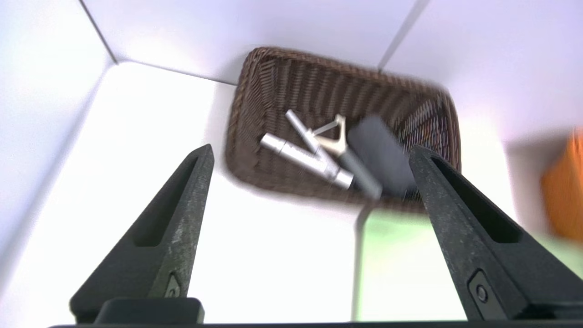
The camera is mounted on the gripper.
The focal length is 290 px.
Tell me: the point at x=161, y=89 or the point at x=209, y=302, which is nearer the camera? the point at x=209, y=302
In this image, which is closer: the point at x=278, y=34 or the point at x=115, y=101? the point at x=278, y=34
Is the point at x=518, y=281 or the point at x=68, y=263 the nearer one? the point at x=518, y=281
